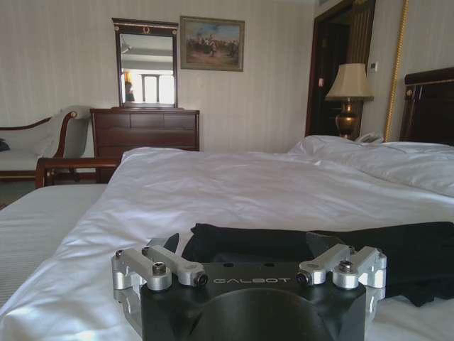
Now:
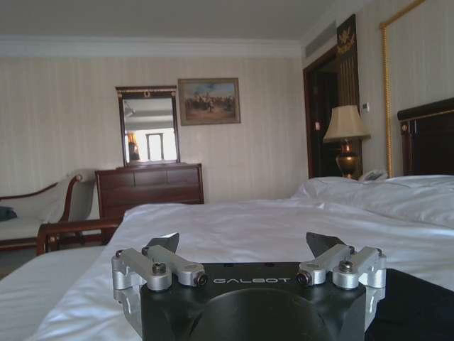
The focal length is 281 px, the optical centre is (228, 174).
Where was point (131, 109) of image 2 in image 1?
[127, 45]
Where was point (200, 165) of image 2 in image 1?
[198, 112]
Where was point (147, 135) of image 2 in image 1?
[143, 75]
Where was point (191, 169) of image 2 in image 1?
[189, 115]
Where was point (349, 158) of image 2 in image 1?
[348, 119]
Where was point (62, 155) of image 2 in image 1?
[54, 88]
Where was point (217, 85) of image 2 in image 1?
[222, 27]
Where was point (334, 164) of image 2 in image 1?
[333, 123]
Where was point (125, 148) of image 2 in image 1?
[122, 87]
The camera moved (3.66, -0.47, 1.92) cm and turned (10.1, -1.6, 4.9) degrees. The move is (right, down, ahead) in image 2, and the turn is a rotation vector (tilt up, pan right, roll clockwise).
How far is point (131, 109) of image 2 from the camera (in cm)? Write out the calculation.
Match in image 1: (127, 45)
Lens distortion: small
With the camera's turn undone = (127, 45) rotated by (-10.1, 1.6, -4.9) degrees = (134, 110)
Disparity in x = 134 - 131 = 3 px, too small to triangulate
Estimated depth: about 347.2 cm
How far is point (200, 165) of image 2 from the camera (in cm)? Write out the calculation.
Match in image 1: (198, 112)
Lens distortion: small
With the camera's turn undone = (198, 112) rotated by (-10.1, 1.6, -4.9) degrees = (204, 165)
Disparity in x = 204 - 200 = 4 px, too small to triangulate
Estimated depth: about 324.3 cm
